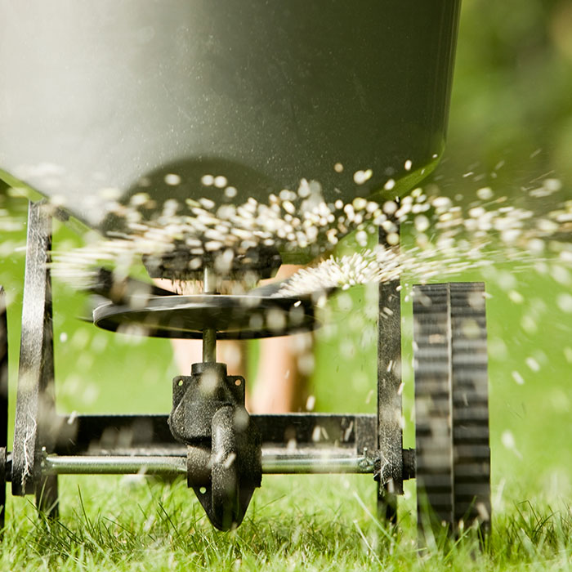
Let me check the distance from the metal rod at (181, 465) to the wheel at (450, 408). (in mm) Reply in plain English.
241 millimetres
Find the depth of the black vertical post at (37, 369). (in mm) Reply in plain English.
Its depth is about 1036 millimetres.
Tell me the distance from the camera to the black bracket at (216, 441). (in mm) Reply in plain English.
It's 977 millimetres away.
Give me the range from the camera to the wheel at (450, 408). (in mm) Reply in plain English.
The depth is 1007 millimetres.
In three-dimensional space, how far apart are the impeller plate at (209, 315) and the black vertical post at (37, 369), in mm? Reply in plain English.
Somewhere around 160 millimetres.
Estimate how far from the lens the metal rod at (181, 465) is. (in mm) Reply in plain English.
It's 1029 millimetres away.
